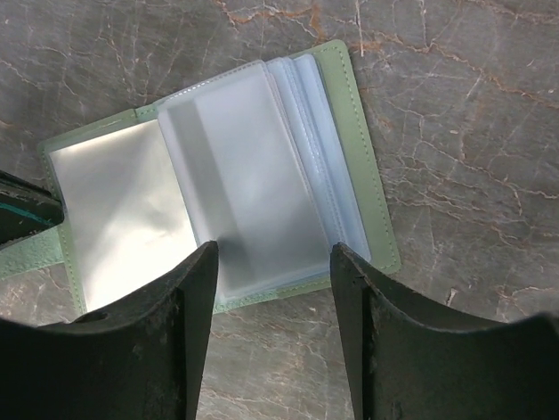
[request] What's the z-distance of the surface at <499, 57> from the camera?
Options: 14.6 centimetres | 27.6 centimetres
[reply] 14.6 centimetres
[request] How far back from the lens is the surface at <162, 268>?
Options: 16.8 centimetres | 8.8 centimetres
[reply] 16.8 centimetres
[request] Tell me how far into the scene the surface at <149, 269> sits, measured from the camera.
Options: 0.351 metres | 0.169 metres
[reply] 0.169 metres
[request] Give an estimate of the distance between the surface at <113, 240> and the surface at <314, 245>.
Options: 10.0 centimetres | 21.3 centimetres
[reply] 10.0 centimetres
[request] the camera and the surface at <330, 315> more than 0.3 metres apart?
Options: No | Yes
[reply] No
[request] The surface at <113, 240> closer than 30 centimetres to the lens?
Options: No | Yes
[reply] Yes
